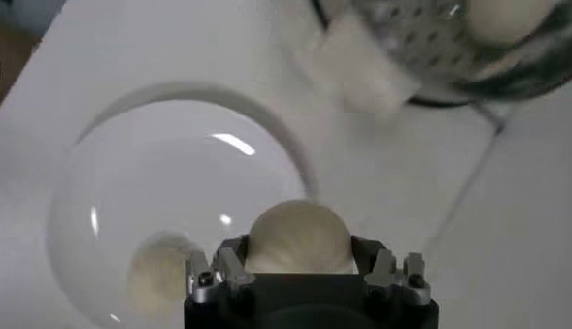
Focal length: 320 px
(1) How far would I have to move to get from the plate located at <166, 153> to the baozi located at <162, 273> in a straight line in centimeters?
Solution: 14.5 centimetres
(2) What's the z-distance of the plate located at <166, 153> from the camera in centimeters?
Solution: 39.4 centimetres
(3) What is the depth value of the baozi located at <162, 273> in centimeters?
Solution: 38.5 centimetres
(4) Compute the depth of the spot at <567, 320> in camera coordinates. Use centimeters.
Solution: 57.6 centimetres
(5) Give the 3D distance separating the spot at <398, 189> and the spot at <168, 169>. Use centimeters.
Solution: 32.6 centimetres
(6) Tell me by how much the spot at <168, 169> is farther from the camera than the spot at <286, 289>. Use centimeters.
Solution: 24.8 centimetres
